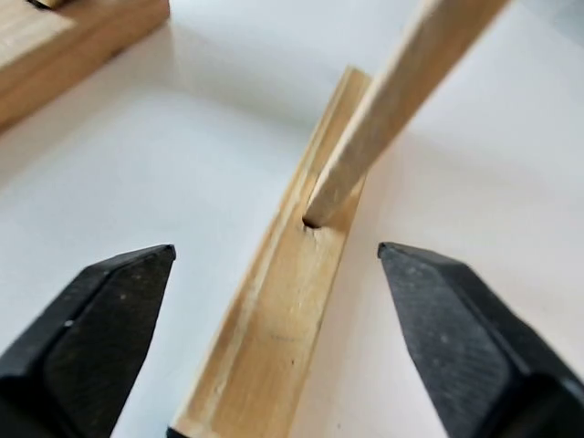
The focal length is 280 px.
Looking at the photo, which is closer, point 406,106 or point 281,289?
point 406,106

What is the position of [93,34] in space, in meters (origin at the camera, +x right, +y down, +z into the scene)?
(-0.091, -0.094, 0.129)

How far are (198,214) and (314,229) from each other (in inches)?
2.17

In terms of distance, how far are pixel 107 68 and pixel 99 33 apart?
17 mm

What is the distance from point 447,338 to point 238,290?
2.54 inches

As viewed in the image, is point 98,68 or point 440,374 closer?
point 440,374

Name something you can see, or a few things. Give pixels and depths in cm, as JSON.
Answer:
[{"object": "leg", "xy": [273, 347], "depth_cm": 9.3}]

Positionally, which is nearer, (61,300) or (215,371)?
(61,300)

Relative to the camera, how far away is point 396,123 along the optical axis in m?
0.067

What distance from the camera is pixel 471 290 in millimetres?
60

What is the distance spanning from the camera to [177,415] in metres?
0.080

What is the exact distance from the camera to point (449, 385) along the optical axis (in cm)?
6.1

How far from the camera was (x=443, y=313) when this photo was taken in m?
0.063

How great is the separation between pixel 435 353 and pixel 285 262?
0.057 metres

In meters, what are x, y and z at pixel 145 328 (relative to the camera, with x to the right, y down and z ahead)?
(-0.040, 0.026, 0.078)

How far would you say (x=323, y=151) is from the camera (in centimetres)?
12.8

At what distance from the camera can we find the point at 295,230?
10.9cm

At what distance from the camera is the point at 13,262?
10.1 cm
